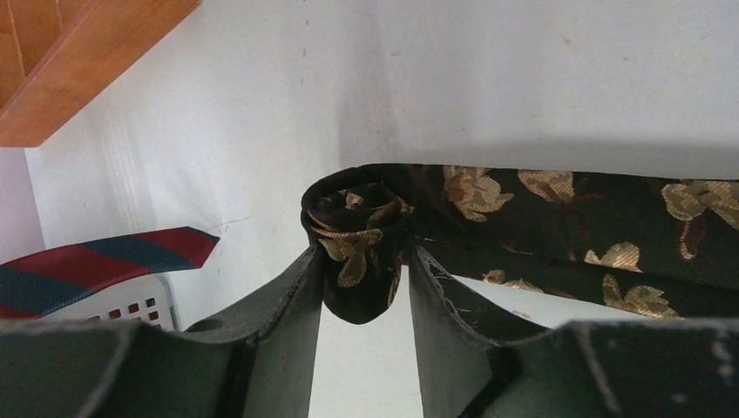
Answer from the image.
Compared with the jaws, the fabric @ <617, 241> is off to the right.
